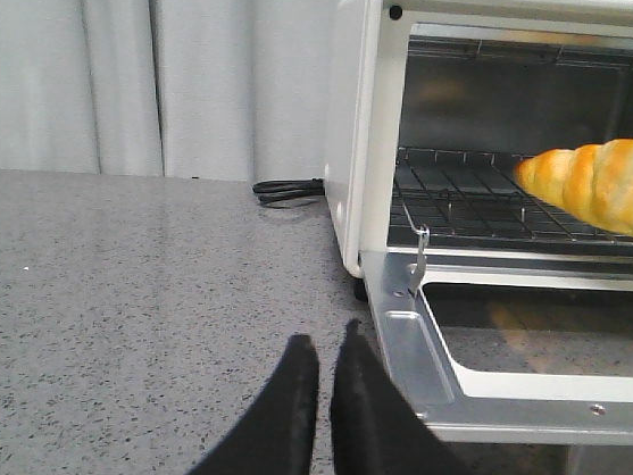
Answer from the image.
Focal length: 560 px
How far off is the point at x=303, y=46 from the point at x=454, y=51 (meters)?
about 0.293 meters
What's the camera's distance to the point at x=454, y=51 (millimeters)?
about 385 millimeters
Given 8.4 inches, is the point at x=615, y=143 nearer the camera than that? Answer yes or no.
no
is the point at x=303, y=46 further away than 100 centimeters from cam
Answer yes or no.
no
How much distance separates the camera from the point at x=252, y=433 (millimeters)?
about 76 millimeters
